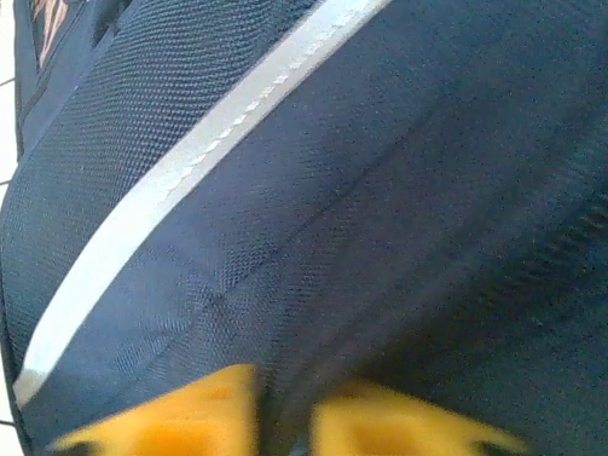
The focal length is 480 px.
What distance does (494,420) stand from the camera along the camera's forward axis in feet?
0.246

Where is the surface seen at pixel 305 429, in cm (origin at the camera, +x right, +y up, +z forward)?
(0.0, -3.5, 8.4)

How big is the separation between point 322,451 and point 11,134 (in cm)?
45.4

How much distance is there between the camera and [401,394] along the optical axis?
0.254 feet

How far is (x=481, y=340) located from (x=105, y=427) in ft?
0.191

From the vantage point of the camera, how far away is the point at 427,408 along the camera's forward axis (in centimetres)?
7.3

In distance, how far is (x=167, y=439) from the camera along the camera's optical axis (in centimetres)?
7.0

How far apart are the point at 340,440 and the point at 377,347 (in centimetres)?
1.8

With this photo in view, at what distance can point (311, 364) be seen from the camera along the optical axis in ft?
0.265

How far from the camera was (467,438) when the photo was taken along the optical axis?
6.5 cm

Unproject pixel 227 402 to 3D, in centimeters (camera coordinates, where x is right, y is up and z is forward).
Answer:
(-1.2, -2.7, 7.4)

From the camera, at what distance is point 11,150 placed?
16.11 inches

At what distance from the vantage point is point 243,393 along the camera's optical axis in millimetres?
77

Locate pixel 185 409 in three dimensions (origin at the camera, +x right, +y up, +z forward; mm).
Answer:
(-18, -27, 72)

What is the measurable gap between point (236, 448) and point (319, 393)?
20 millimetres

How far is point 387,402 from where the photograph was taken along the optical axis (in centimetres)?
7.5
